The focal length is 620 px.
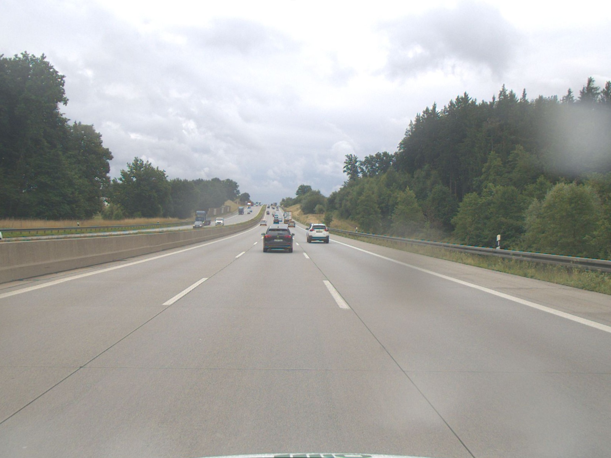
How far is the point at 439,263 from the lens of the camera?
2708 centimetres

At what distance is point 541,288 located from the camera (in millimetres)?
16537

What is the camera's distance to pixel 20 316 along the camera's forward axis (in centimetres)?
1021

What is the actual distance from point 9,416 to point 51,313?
607 centimetres

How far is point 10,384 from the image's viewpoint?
5850 millimetres

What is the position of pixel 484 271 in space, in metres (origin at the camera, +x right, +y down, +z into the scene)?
(6.60, 1.48, 22.95)

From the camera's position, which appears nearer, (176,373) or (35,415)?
(35,415)

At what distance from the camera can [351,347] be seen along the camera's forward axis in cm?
789

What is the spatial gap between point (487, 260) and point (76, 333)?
830 inches

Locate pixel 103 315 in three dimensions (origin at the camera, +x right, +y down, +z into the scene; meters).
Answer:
(-3.43, 1.40, 10.41)

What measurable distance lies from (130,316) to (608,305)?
9.62 metres

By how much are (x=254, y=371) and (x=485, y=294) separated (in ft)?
31.6

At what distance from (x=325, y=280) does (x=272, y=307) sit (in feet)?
20.2

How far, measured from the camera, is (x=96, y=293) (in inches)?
540

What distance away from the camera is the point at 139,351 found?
754cm

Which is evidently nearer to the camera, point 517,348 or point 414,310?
point 517,348

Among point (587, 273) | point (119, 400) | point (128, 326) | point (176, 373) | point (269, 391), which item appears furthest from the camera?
point (587, 273)

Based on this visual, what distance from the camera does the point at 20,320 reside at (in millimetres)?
9798

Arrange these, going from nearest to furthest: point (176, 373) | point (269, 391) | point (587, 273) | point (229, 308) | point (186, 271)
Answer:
point (269, 391) → point (176, 373) → point (229, 308) → point (587, 273) → point (186, 271)

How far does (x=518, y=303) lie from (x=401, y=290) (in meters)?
3.10

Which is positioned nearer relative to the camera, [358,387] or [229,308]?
[358,387]

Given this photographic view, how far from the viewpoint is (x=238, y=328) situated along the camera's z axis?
9457mm

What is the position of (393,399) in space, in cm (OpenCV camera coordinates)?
(79, 145, 556)
